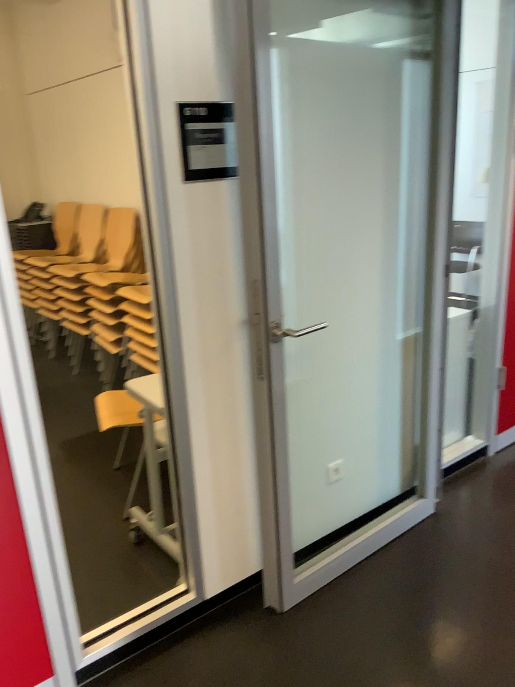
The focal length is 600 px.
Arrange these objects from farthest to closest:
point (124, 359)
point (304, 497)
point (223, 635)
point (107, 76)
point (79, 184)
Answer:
point (79, 184) → point (107, 76) → point (124, 359) → point (304, 497) → point (223, 635)

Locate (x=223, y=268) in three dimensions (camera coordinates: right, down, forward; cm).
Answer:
(-11, -23, 188)

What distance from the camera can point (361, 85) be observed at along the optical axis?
208 centimetres

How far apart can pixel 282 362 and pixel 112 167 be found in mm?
2863

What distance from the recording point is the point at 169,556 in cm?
231

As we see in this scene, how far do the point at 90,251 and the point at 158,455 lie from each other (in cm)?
264

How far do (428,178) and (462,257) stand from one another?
0.74m

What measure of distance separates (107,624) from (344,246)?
1.53 meters

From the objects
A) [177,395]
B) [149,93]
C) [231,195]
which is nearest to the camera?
[149,93]

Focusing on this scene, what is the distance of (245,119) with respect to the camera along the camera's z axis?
163 cm

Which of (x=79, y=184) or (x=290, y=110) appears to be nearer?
(x=290, y=110)

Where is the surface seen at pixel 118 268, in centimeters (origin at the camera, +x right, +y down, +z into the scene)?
(-92, -50, 399)

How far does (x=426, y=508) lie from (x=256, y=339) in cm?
135

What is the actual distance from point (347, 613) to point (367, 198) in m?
1.49

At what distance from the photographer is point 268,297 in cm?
182

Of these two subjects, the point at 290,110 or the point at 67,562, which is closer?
the point at 290,110

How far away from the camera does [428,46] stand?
215 centimetres

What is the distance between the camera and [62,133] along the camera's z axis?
4.66 metres

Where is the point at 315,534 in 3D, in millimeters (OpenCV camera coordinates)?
(236, 766, 2417)

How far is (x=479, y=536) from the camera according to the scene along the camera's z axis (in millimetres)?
2493

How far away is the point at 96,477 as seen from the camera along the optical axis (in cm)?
311

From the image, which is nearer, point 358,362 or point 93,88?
point 358,362

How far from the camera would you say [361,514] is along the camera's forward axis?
2.58 m
